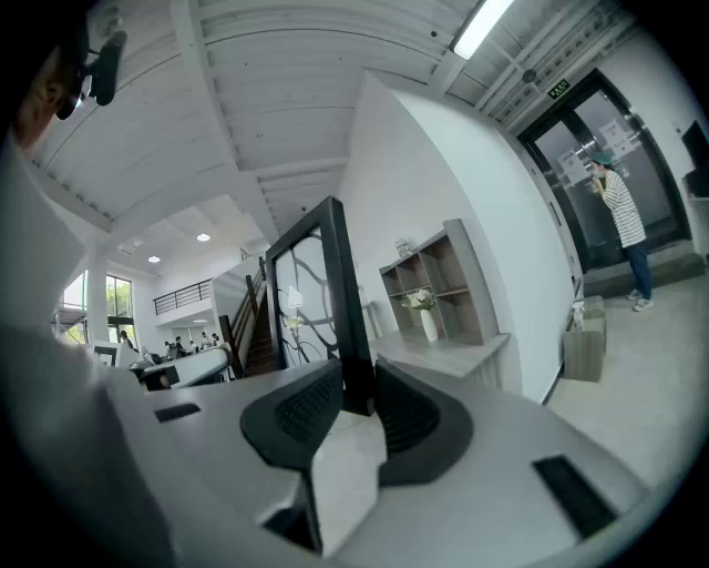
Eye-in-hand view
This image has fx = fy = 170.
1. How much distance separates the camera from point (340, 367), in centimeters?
10.1 cm.
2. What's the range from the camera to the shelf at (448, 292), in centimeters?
80.7 cm.
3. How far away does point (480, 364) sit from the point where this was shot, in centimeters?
53.3 cm.
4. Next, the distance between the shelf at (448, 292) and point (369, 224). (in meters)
1.214 m.
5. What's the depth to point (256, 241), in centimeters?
627.6 cm.
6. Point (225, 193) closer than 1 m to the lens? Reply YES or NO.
NO.
